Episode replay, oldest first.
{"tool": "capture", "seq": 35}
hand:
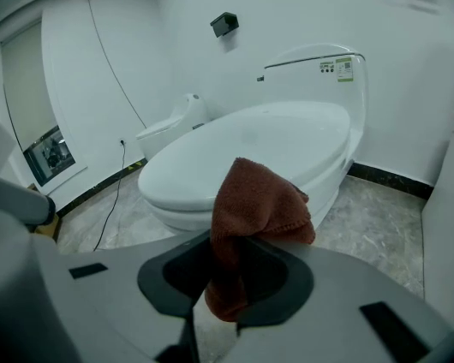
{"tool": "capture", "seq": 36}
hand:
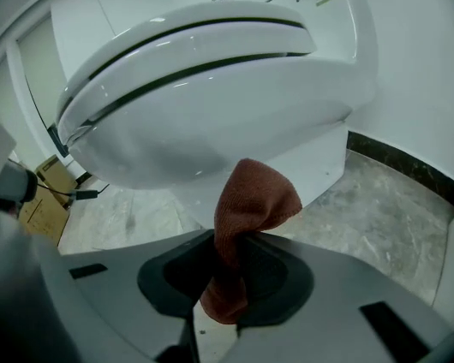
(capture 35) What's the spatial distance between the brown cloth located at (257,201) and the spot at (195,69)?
It comes to 1521 mm.
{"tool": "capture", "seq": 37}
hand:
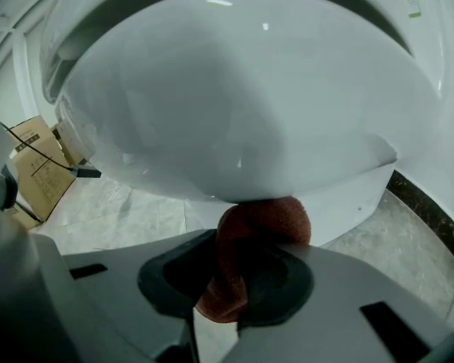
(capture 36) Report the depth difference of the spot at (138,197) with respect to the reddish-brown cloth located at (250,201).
by 578 mm
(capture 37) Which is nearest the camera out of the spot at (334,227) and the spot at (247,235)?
I'd say the spot at (247,235).
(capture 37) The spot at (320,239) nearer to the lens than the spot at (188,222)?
yes
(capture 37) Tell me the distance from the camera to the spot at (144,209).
491 mm.
